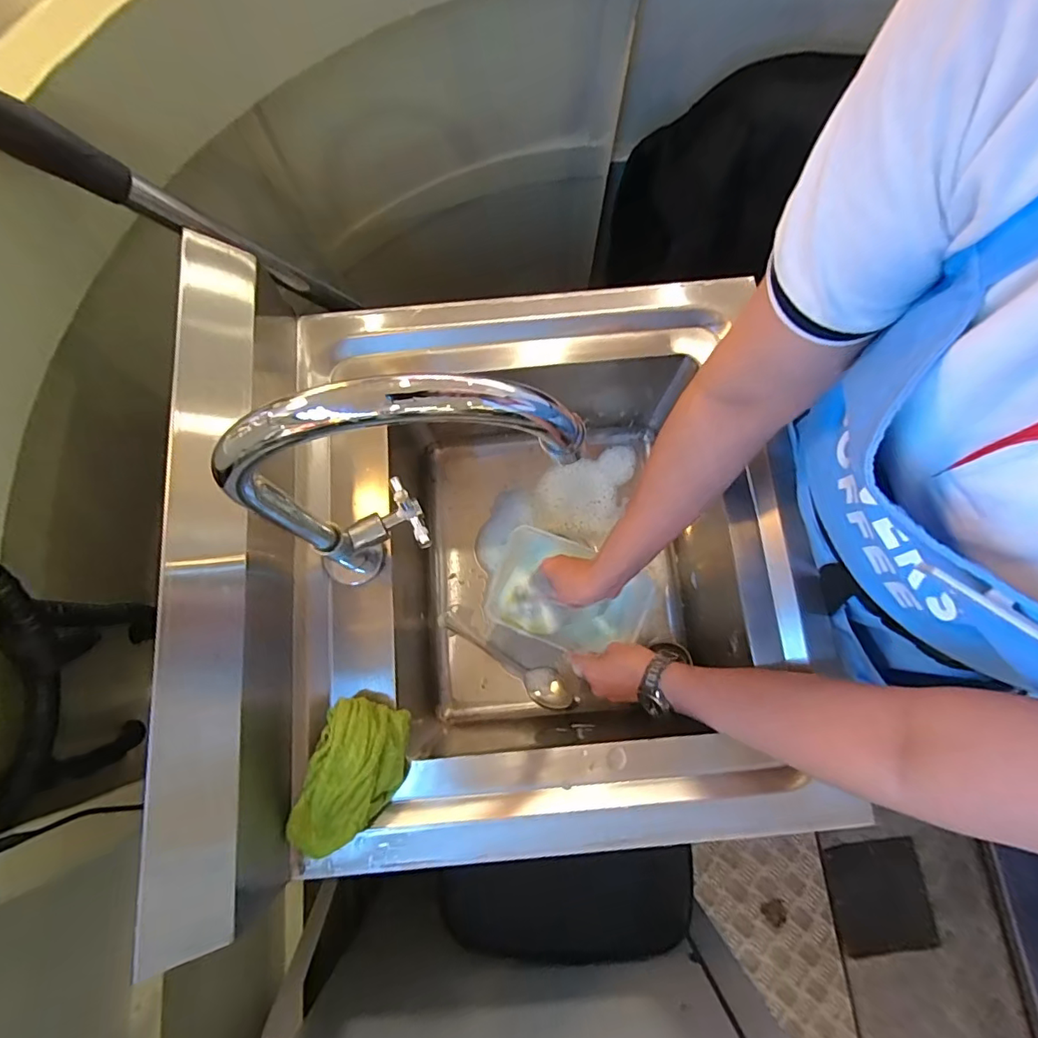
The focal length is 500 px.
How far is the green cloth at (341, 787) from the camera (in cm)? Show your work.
Opposite edges: (380, 698), (315, 860)
True size ≈ 13.6 cm
Size in pixels = sqrt((380 - 315)^2 + (860 - 698)^2) = 175 px
Distance = focal length * true size / size in pixels = 500 * 13.6 / 175 = 38.9 cm
